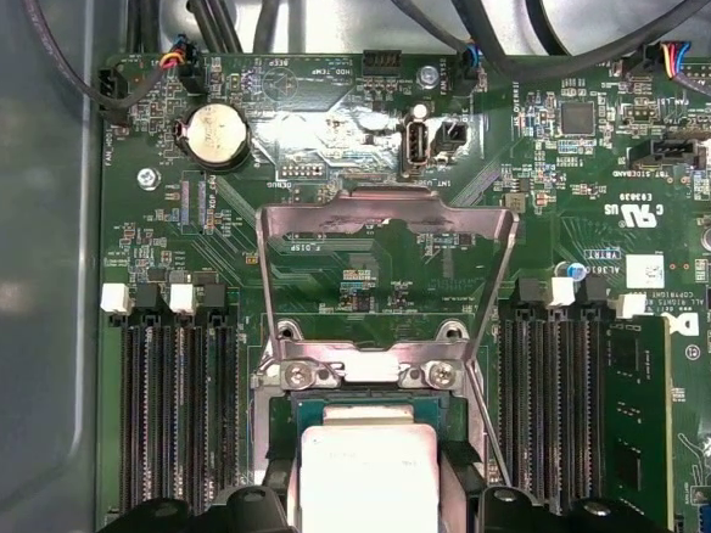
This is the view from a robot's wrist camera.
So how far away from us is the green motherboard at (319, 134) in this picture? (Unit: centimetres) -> 17 cm
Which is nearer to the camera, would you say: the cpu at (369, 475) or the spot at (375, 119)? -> the cpu at (369, 475)
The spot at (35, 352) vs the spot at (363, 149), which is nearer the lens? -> the spot at (35, 352)
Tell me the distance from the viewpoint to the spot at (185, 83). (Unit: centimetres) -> 16 cm
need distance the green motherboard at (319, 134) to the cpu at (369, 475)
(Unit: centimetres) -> 11 cm
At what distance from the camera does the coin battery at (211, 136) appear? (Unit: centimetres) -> 16 cm
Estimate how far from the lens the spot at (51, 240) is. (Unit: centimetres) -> 14 cm
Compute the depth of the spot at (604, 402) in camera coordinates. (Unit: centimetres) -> 16 cm
